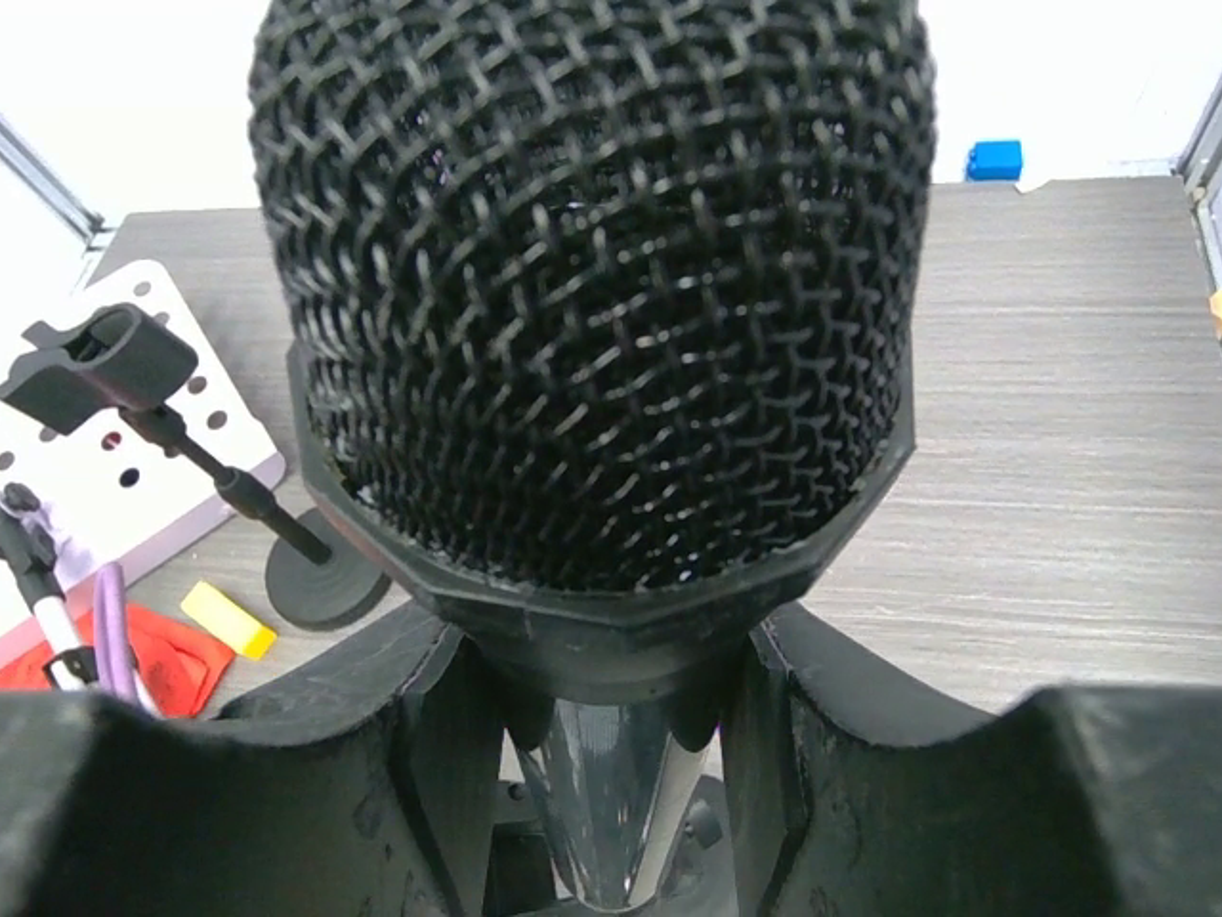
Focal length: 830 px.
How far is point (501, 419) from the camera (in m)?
0.064
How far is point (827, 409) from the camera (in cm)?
7.0
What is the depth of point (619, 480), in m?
0.067
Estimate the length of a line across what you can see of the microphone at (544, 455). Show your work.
Real size ≈ 5.7 cm
Opposite edges: (304, 455), (907, 455)
Size in the image = 907 - 304 = 603 px
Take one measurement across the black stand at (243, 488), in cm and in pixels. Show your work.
Real size ≈ 29.4 cm
Opposite edges: (34, 325), (381, 595)
Size in the image = √((381 - 34)² + (595 - 325)²) = 440 px
